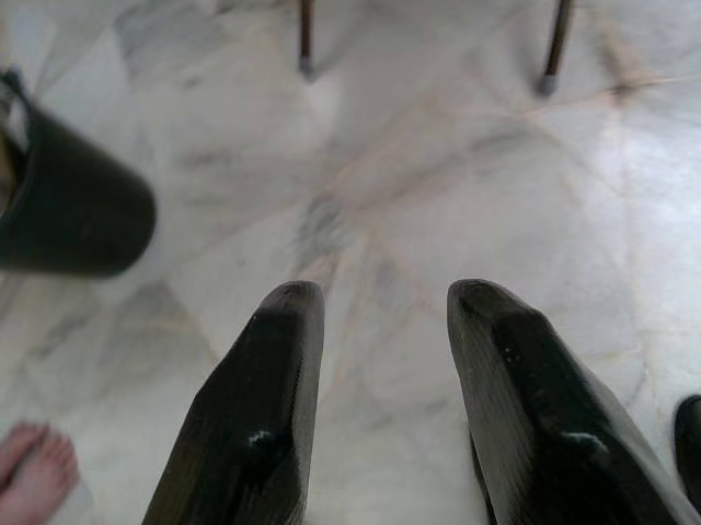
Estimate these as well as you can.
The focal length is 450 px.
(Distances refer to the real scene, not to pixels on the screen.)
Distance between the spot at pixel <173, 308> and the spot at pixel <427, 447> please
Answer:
51.8 cm
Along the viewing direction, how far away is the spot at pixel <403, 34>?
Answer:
81.4 cm
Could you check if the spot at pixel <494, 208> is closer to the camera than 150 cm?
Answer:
yes
